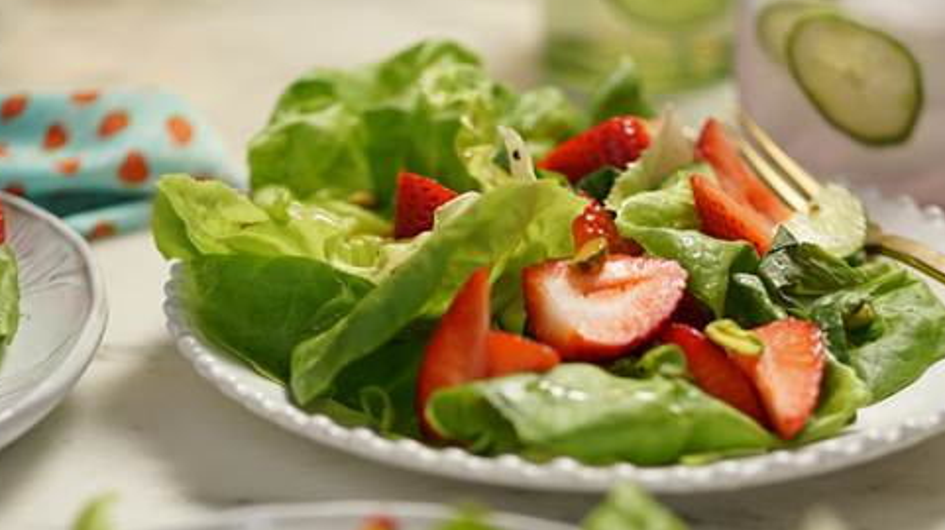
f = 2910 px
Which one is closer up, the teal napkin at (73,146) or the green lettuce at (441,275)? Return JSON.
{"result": "green lettuce"}
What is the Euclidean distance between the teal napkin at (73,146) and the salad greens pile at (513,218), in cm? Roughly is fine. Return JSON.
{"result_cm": 23}
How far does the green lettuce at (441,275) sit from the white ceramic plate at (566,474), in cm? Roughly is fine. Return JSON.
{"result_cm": 7}
